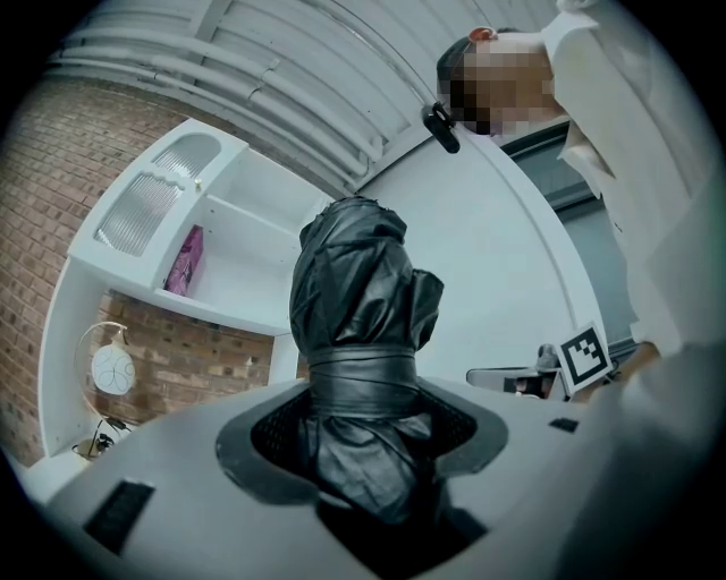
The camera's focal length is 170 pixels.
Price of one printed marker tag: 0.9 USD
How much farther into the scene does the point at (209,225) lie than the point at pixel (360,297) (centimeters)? 41.6 cm
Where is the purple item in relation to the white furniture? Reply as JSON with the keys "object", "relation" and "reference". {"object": "purple item", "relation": "in", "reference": "white cabinet"}
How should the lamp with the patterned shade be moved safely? Hold it steadily by its base and stand, and keep the shade from knocking against anything.
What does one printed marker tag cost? 0.9 USD
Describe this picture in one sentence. A fisheye view shows something wrapped in black leather-like material rising from a grey surface, with a white cabinet against a brick wall behind it and a person in a white shirt on the right.
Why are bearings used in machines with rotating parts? They support the moving parts and reduce friction so they turn smoothly.
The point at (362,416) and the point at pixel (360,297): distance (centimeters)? 6.1 cm
